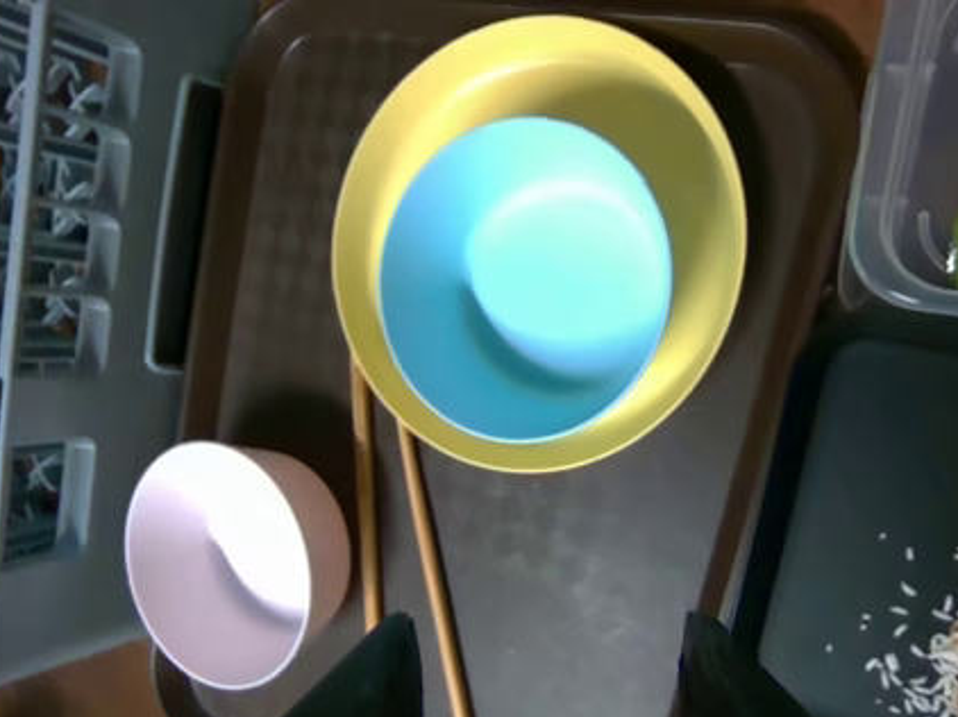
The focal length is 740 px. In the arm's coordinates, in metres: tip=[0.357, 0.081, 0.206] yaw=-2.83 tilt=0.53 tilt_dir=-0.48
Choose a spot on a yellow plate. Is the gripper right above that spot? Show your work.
Yellow plate: at (684, 137)
Spot straight below the gripper: (750, 466)
Offset right in the picture ≈ -0.026 m
Offset up in the picture ≈ 0.127 m
Picture right, in the arm's axes = (cos(yaw), sin(yaw)) = (cos(-2.83), sin(-2.83)) = (-0.952, -0.307)
Picture up, in the arm's axes = (-sin(yaw), cos(yaw)) = (0.307, -0.952)
Move = offset right × picture right + offset up × picture up = -0.026 × (-0.952, -0.307) + 0.127 × (0.307, -0.952) = (0.064, -0.113) m
Goal = tip + move = (0.357, 0.081) + (0.064, -0.113) = (0.421, -0.032) m
Length of the move = √(0.064² + (-0.113)²) = 0.130 m
Lined up (within 0.02 m)? 0.130 ≥ 0.02, so no
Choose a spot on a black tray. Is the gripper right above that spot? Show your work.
Black tray: at (845, 523)
Spot straight below the gripper: (750, 466)
Offset right in the picture ≈ 0.035 m
Offset up in the picture ≈ -0.021 m
Picture right, in the arm's axes = (cos(yaw), sin(yaw)) = (cos(-2.83), sin(-2.83)) = (-0.952, -0.307)
Picture up, in the arm's axes = (-sin(yaw), cos(yaw)) = (0.307, -0.952)
Move = offset right × picture right + offset up × picture up = 0.035 × (-0.952, -0.307) + (-0.021) × (0.307, -0.952) = (-0.040, 0.009) m
Goal = tip + move = (0.357, 0.081) + (-0.040, 0.009) = (0.317, 0.090) m
Length of the move = √((-0.040)² + 0.009²) = 0.041 m
Lined up (within 0.02 m)? 0.041 ≥ 0.02, so no
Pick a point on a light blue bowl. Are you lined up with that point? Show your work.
Light blue bowl: at (527, 271)
Spot straight below the gripper: (750, 466)
Offset right in the picture ≈ -0.095 m
Offset up in the picture ≈ 0.080 m
Picture right, in the arm's axes = (cos(yaw), sin(yaw)) = (cos(-2.83), sin(-2.83)) = (-0.952, -0.307)
Picture up, in the arm's axes = (-sin(yaw), cos(yaw)) = (0.307, -0.952)
Move = offset right × picture right + offset up × picture up = -0.095 × (-0.952, -0.307) + 0.080 × (0.307, -0.952) = (0.115, -0.047) m
Goal = tip + move = (0.357, 0.081) + (0.115, -0.047) = (0.472, 0.034) m
Length of the move = √(0.115² + (-0.047)²) = 0.124 m
Lined up (within 0.02 m)? 0.124 ≥ 0.02, so no
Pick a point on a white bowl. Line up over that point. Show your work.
White bowl: at (239, 563)
Spot straight below the gripper: (750, 466)
Offset right in the picture ≈ -0.267 m
Offset up in the picture ≈ -0.068 m
Picture right, in the arm's axes = (cos(yaw), sin(yaw)) = (cos(-2.83), sin(-2.83)) = (-0.952, -0.307)
Picture up, in the arm's axes = (-sin(yaw), cos(yaw)) = (0.307, -0.952)
Move = offset right × picture right + offset up × picture up = -0.267 × (-0.952, -0.307) + (-0.068) × (0.307, -0.952) = (0.233, 0.147) m
Goal = tip + move = (0.357, 0.081) + (0.233, 0.147) = (0.590, 0.228) m
Length of the move = √(0.233² + 0.147²) = 0.275 m
Lined up before the move (within 0.02 m)? 0.275 ≥ 0.02, so no
